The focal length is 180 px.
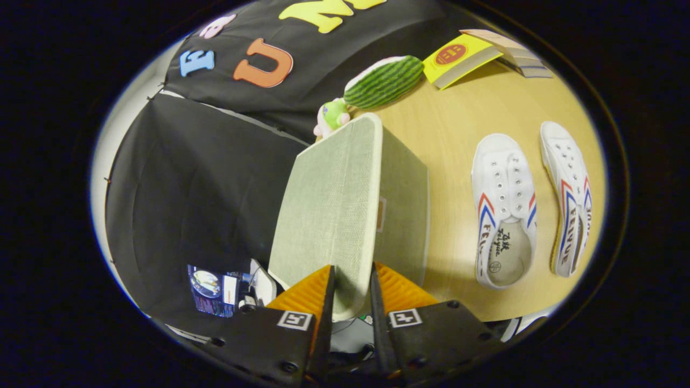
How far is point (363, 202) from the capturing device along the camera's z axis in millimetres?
151

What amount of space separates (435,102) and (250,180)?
3.507 feet

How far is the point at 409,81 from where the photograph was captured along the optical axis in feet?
1.179

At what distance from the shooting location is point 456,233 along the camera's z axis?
0.228 metres

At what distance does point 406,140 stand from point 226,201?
106.3 centimetres

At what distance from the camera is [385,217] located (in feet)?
0.546

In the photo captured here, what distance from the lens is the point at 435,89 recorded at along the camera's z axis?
35.0 cm

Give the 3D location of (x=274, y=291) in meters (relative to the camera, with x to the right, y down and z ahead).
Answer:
(-0.353, 0.489, 0.672)

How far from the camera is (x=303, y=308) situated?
78 mm

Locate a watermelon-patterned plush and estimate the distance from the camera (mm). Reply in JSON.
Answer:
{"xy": [384, 81], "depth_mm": 363}

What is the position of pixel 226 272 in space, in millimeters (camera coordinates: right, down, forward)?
(-856, 572, 918)

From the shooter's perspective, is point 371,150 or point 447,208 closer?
point 371,150

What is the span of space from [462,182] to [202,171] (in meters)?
1.220

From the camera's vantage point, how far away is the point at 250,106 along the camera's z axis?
825 millimetres

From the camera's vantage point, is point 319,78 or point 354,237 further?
point 319,78

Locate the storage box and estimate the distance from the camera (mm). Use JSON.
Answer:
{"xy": [406, 199], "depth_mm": 206}

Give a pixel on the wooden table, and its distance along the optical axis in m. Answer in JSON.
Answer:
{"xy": [458, 129], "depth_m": 0.275}

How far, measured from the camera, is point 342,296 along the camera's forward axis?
131 mm

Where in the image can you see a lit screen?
[213, 291]

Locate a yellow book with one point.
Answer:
(458, 59)

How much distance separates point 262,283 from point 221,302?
0.379 meters

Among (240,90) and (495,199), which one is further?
(240,90)
